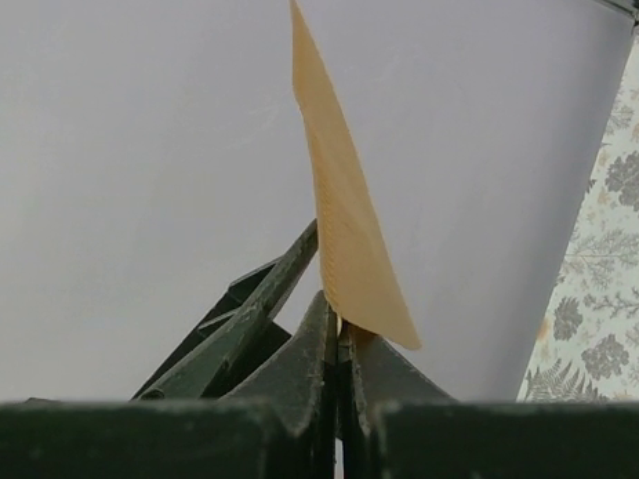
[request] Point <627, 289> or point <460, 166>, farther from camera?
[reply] Point <460, 166>
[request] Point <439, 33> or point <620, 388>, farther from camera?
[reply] Point <439, 33>
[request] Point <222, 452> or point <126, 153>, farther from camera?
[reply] Point <126, 153>
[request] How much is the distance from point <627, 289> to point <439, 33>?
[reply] ~42.1 cm
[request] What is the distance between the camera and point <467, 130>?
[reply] ~77.5 cm
